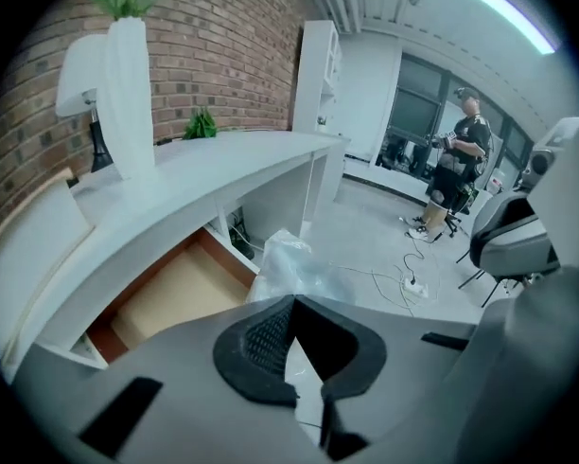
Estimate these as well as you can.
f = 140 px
From this vantage point, how far off is the spot at pixel column 262, row 203? Report lengths in centimeters. 86.8
When you look at this photo, can you tell me which of the two, the spot at pixel column 172, row 191 or the worktop at column 221, row 163, is positioned farther away from the camera that took it? If something is missing from the image, reply 'skip'. worktop at column 221, row 163
Tell me how far into the scene the spot at pixel column 236, row 296 sits, measured from the camera. Report lengths in centimeters. 30.2
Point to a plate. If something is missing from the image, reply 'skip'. skip
